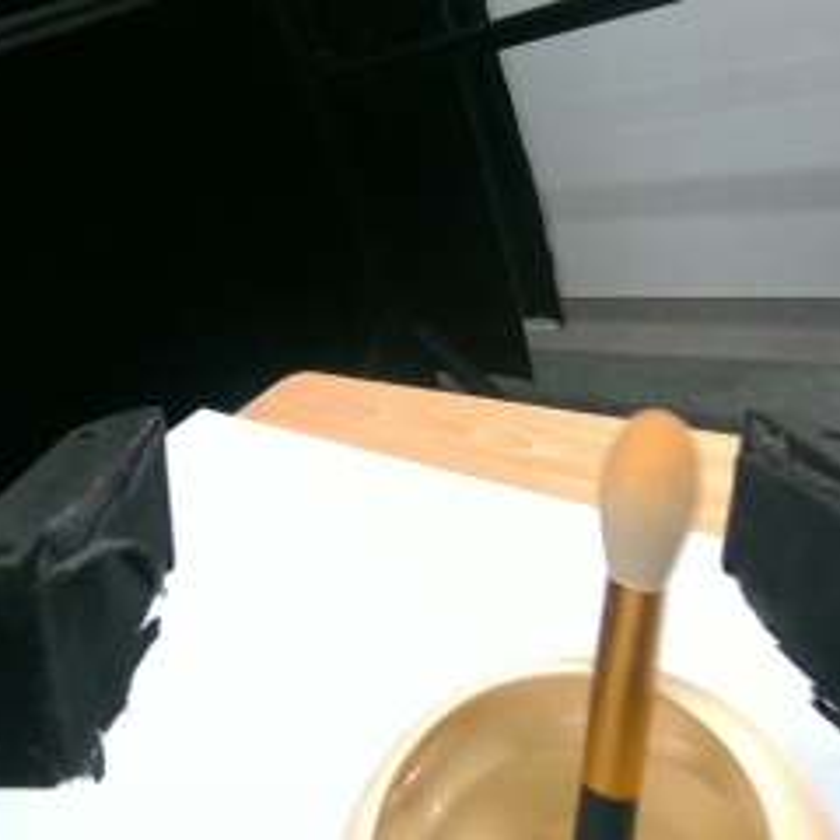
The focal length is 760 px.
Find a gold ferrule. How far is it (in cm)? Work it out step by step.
Location: (621, 691)
Edges: (591, 688), (654, 696)
Apparent size = sqrt((654 - 591)^2 + (696 - 688)^2) = 64 px
Real size ≈ 1.3 cm
Distance from the camera = focal length * real size / apparent size = 760 * 1.3 / 64 = 15.4 cm
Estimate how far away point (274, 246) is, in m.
1.410
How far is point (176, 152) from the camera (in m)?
1.256
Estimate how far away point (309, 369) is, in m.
1.507
